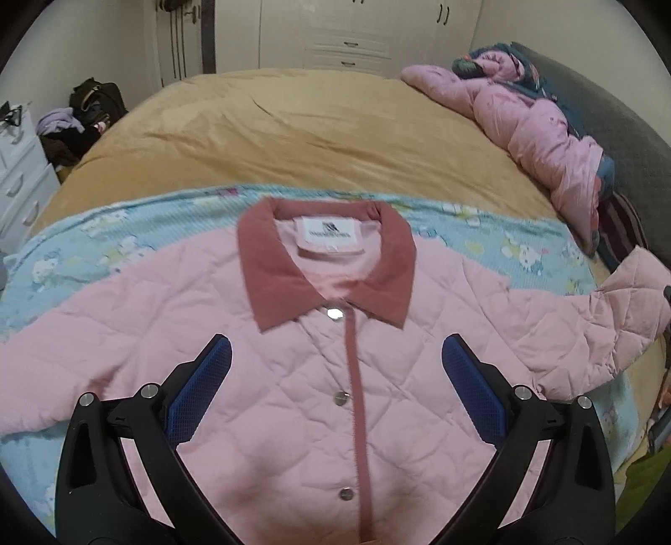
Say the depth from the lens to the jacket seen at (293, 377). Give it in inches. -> Roughly 9.2in.
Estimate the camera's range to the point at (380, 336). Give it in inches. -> I'd say 10.6in.
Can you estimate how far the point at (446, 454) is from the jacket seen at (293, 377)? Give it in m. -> 0.177m or so.
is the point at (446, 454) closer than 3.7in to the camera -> no
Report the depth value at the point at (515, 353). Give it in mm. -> Depth: 254mm.
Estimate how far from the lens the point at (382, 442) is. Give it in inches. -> Depth: 7.9in.
